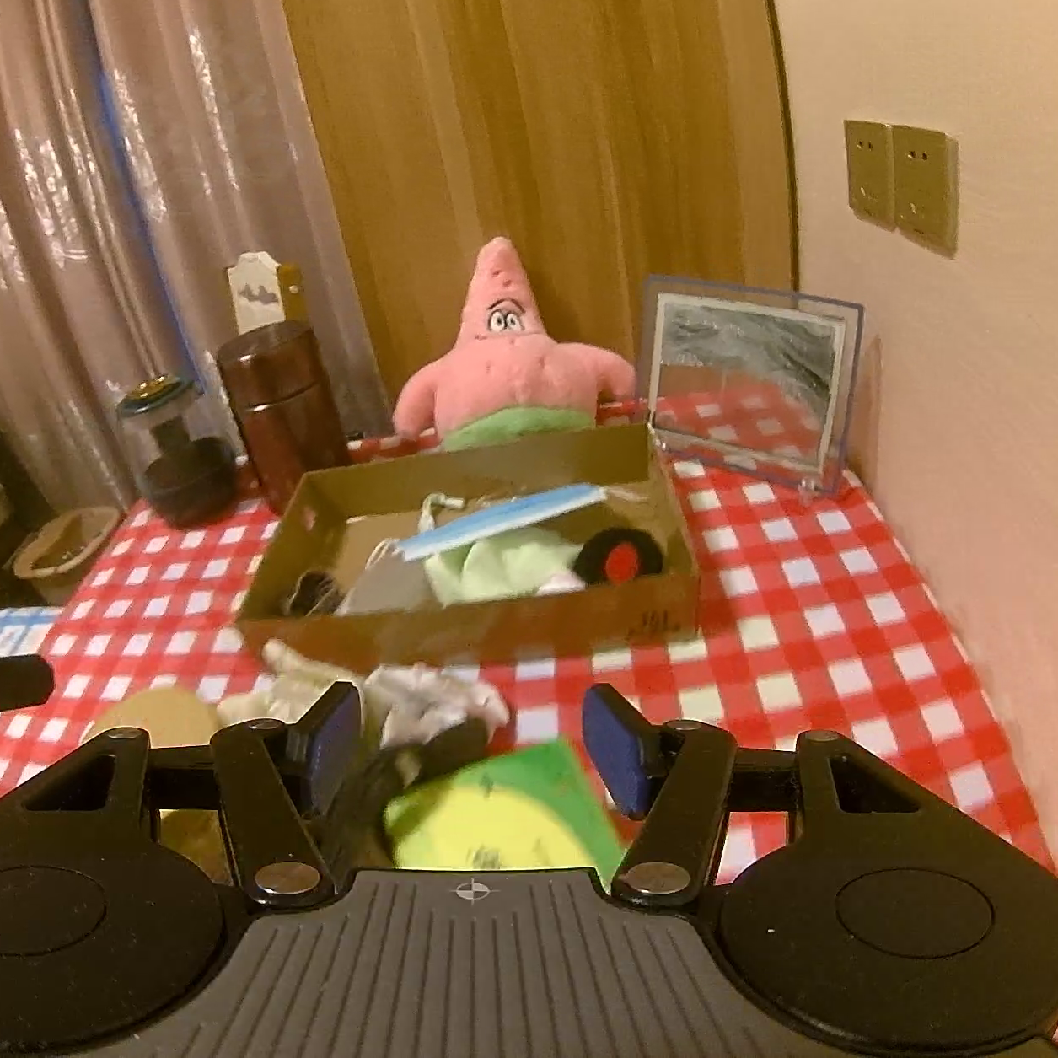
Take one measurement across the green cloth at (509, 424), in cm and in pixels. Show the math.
Actual size: about 13.5 cm
Edges: (443, 436), (582, 412)
Apparent size = sqrt((582 - 443)^2 + (436 - 412)^2) = 141 px
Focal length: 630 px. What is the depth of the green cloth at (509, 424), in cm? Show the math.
Depth = focal length * actual size / apparent size = 630 * 13.5 / 141 = 60.3 cm
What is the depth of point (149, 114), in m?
1.182
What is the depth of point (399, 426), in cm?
62.9
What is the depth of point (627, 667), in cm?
42.3
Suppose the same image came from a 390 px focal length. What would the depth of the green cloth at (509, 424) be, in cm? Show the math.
Depth = focal length * actual size / apparent size = 390 * 13.5 / 141 = 37.3 cm
